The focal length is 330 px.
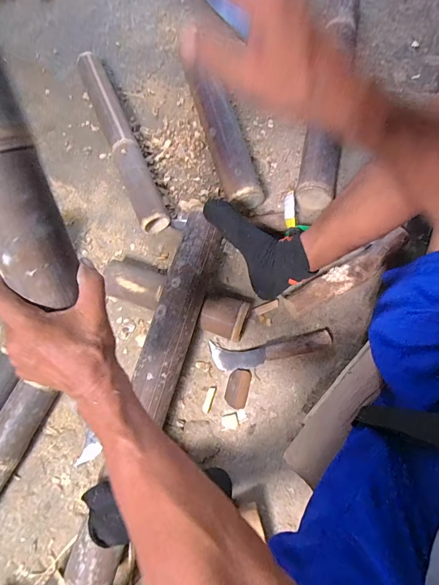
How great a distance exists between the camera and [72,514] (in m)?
0.59

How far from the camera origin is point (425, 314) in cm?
40.8

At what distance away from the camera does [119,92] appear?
86.4 centimetres

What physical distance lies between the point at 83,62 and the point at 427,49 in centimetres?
89.4

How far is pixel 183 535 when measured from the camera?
24.0 centimetres

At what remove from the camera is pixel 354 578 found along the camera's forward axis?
0.986ft

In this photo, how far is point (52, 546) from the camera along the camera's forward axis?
0.58m

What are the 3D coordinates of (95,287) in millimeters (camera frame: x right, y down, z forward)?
(-122, -4, 320)

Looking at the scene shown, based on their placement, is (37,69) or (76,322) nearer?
(76,322)

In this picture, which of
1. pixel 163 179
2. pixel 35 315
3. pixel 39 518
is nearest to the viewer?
pixel 35 315

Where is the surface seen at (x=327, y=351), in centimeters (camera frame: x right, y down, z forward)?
(21.7, 11.8, 65.3)

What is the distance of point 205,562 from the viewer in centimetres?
22.8

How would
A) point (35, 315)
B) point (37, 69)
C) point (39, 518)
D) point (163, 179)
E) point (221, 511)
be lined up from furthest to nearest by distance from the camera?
point (37, 69)
point (163, 179)
point (39, 518)
point (35, 315)
point (221, 511)

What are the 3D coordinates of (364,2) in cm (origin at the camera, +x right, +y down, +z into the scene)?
(40.3, -81.2, 90.8)

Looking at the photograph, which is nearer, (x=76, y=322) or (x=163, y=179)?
(x=76, y=322)

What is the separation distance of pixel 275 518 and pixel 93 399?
1.510ft

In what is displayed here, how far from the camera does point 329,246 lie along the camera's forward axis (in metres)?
0.53

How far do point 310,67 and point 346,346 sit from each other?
0.54 metres

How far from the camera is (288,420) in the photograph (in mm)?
625

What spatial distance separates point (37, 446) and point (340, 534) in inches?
21.92

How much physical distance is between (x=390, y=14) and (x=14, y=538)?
149.2 cm

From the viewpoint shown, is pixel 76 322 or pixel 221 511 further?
pixel 76 322

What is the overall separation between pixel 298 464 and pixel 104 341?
34.7 centimetres
